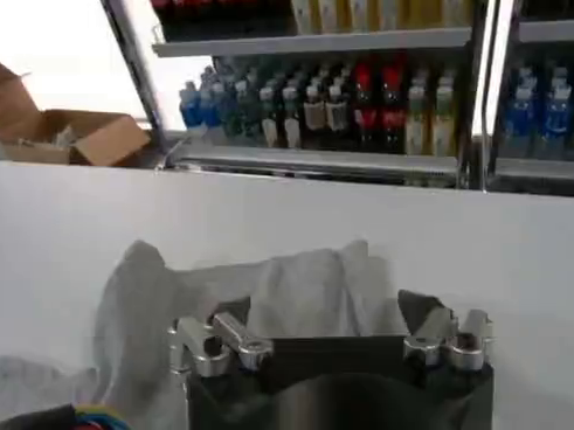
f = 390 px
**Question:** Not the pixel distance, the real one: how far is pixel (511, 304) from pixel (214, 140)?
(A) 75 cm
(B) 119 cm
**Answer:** B

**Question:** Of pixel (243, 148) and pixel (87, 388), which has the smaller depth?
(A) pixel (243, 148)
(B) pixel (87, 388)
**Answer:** B

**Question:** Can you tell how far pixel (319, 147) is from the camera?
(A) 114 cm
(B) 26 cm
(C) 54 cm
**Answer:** A

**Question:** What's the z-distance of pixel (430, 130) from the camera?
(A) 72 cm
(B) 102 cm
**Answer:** B

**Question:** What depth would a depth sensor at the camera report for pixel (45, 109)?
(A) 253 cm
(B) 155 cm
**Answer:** A

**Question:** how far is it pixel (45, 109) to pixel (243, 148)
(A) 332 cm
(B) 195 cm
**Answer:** B

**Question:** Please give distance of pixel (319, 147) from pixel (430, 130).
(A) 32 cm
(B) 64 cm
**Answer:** A

